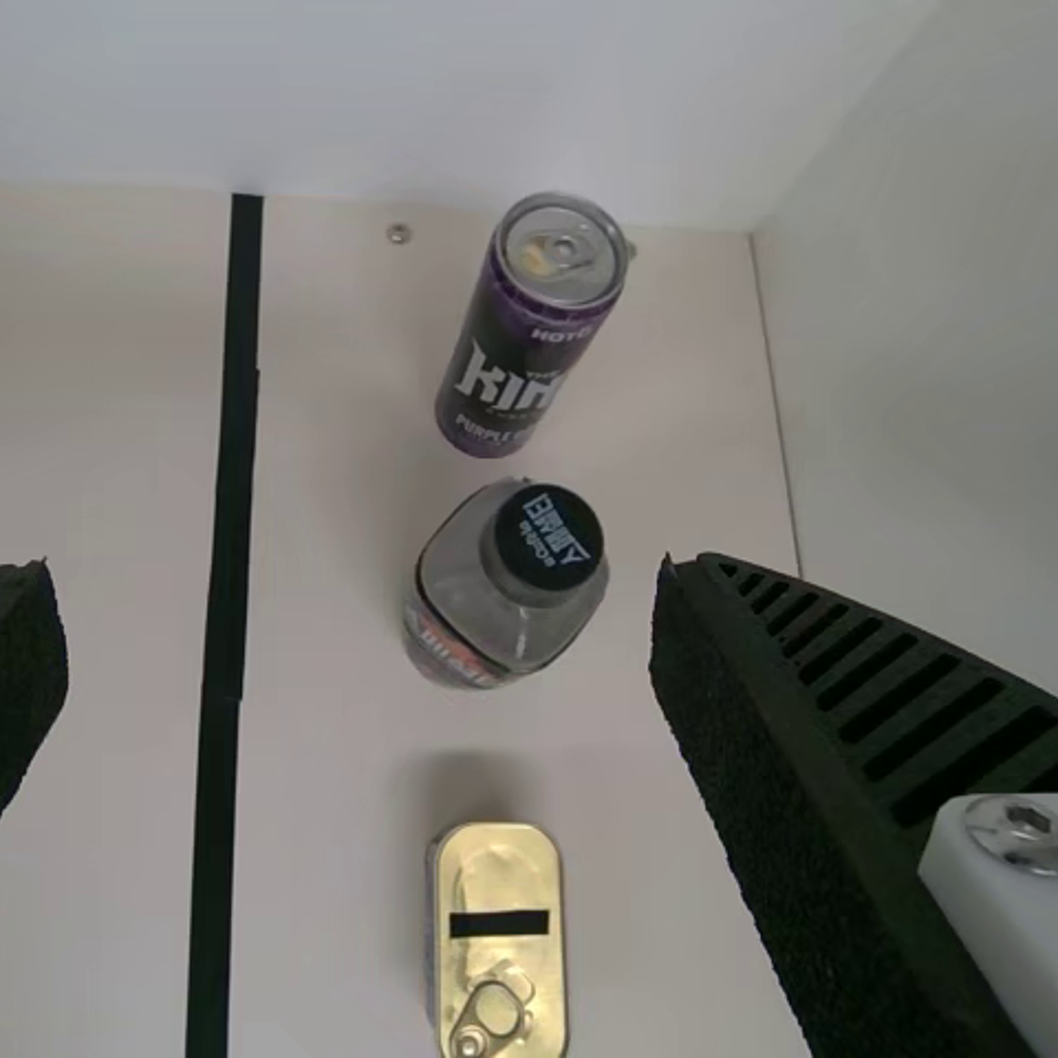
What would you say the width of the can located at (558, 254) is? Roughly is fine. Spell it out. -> Fifty millimetres
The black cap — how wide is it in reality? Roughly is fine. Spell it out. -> Thirty-six millimetres
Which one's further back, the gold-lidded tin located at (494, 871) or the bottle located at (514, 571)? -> The gold-lidded tin
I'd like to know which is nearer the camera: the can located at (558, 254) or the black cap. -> The black cap
